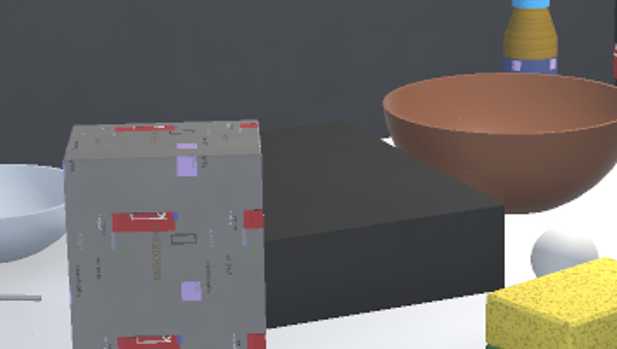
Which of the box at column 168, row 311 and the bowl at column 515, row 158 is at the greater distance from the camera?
the bowl
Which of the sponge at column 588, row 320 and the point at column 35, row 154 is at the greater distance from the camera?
the point at column 35, row 154
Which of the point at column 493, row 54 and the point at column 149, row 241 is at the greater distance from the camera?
the point at column 493, row 54
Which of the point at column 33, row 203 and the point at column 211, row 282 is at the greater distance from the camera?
the point at column 33, row 203
